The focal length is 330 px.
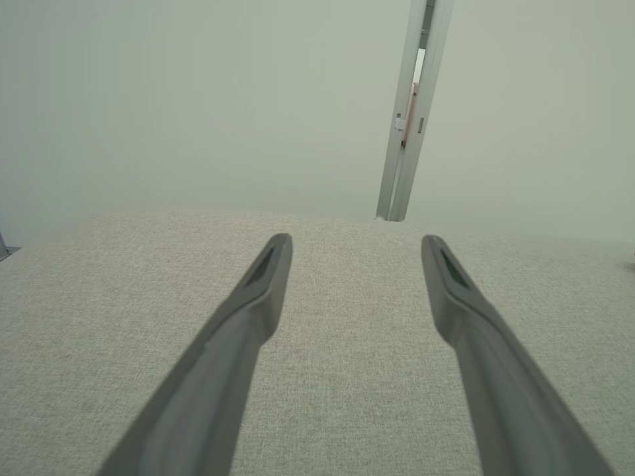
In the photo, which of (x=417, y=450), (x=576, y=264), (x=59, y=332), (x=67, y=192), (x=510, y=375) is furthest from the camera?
(x=67, y=192)

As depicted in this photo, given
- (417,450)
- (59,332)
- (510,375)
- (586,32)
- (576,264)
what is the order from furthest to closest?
(586,32) > (576,264) > (59,332) > (417,450) > (510,375)

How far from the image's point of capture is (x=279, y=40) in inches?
25.94

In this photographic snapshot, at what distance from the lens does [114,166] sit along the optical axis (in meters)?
0.800

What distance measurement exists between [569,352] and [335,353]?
0.724 feet

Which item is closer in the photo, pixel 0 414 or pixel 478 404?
pixel 478 404

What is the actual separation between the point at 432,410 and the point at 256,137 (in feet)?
2.221

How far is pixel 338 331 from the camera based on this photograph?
0.947ft

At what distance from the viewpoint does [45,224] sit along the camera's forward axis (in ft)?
2.884

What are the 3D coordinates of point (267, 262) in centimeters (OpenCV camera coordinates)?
(-1.4, 0.7, 9.5)

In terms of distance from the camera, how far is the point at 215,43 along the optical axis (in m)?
0.665

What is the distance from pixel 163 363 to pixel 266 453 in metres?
0.105

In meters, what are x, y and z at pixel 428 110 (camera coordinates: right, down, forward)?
(0.255, -0.293, 0.706)

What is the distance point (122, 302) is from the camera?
310 mm

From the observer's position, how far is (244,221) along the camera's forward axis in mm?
467

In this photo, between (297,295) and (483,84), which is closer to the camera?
(297,295)

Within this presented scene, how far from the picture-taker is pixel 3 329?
280 mm

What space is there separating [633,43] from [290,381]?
0.973 meters

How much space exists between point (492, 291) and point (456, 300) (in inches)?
12.49

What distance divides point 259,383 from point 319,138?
616mm

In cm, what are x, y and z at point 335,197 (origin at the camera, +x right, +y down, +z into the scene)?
(4.7, -10.6, 82.5)

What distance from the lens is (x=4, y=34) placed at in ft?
2.182

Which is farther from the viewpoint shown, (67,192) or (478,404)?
(67,192)
